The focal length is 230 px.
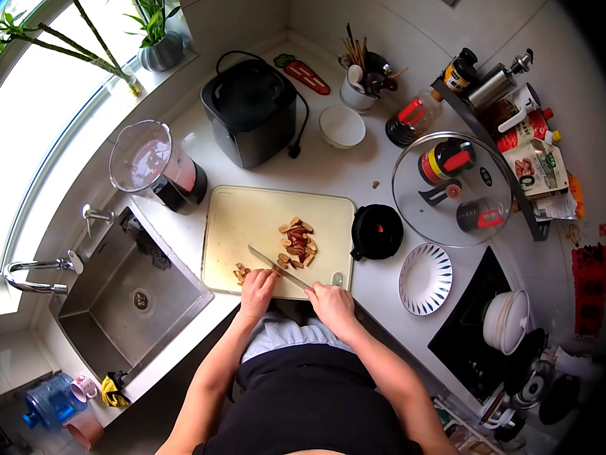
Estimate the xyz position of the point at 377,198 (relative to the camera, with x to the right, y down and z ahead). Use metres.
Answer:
(0.212, -0.080, 0.637)

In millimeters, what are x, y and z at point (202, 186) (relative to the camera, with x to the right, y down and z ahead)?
(-259, -107, 559)

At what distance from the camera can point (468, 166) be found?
20.01 inches

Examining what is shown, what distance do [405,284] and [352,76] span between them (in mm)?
593

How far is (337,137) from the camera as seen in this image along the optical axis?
1.949ft

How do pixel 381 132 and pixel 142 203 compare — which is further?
pixel 381 132

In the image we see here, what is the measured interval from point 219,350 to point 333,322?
0.801 ft

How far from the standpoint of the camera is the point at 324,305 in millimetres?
451

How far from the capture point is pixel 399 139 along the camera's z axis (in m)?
0.641

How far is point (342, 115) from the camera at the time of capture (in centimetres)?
58.5

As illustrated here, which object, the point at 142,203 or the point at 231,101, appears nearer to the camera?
the point at 231,101

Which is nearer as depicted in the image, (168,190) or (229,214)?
(168,190)

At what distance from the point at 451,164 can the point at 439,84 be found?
24.1cm

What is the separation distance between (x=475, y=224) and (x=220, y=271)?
2.546ft

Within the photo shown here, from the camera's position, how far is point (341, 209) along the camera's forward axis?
61.3 centimetres

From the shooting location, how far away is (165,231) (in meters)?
0.554

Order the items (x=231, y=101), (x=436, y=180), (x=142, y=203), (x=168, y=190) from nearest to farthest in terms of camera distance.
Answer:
1. (x=168, y=190)
2. (x=231, y=101)
3. (x=142, y=203)
4. (x=436, y=180)

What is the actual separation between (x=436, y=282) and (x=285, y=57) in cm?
87.8

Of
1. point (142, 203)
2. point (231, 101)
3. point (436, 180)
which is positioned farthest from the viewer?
point (436, 180)

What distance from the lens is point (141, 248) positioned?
0.698 meters

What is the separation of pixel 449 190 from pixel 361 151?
0.278 metres

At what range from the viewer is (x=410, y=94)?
57.1 centimetres

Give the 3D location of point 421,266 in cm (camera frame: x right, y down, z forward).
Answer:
(35.9, 11.7, 62.9)
